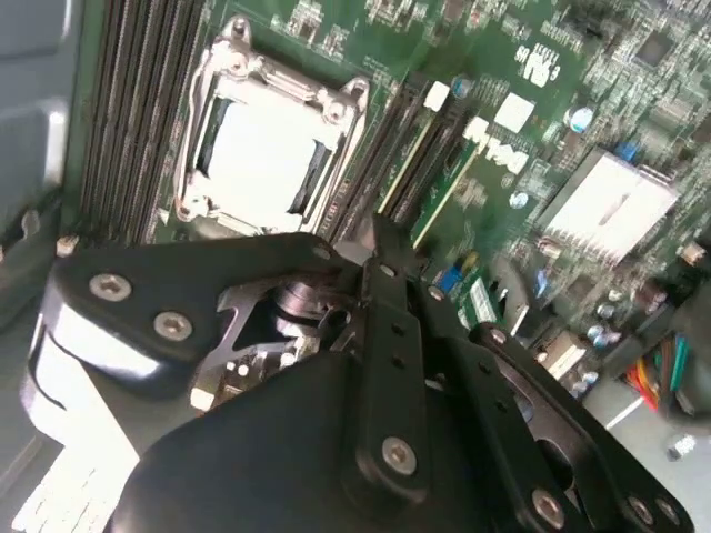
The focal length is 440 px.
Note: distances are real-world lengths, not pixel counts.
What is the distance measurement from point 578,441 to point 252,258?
0.084m

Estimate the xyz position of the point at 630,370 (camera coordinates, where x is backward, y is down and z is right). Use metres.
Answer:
(-0.237, 0.058, 0.151)

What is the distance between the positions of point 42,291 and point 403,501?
0.268 metres

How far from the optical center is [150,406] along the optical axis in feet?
0.237

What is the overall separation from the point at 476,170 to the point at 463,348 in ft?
0.426

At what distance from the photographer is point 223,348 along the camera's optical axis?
9.7 cm

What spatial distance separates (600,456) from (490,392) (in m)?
0.028

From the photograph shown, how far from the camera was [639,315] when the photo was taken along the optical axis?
0.791 feet

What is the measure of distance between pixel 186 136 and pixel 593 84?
18.4 cm

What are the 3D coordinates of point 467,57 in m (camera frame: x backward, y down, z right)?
(-0.185, -0.087, 0.048)

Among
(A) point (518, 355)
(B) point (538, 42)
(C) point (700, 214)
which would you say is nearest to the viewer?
(A) point (518, 355)

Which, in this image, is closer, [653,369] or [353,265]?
[353,265]

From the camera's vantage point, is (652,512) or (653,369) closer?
(652,512)

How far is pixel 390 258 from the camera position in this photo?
140mm

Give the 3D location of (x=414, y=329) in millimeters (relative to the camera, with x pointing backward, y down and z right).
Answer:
(-100, 15, 14)

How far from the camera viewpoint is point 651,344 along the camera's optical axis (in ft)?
0.748

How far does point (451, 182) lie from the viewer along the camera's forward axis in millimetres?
185

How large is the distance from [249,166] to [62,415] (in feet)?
0.492

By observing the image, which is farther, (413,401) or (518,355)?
(518,355)

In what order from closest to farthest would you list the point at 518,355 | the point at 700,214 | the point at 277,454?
the point at 277,454 < the point at 518,355 < the point at 700,214

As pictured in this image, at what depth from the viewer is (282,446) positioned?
0.218 feet

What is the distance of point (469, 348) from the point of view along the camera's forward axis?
10.4 centimetres

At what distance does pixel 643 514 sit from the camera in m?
0.079
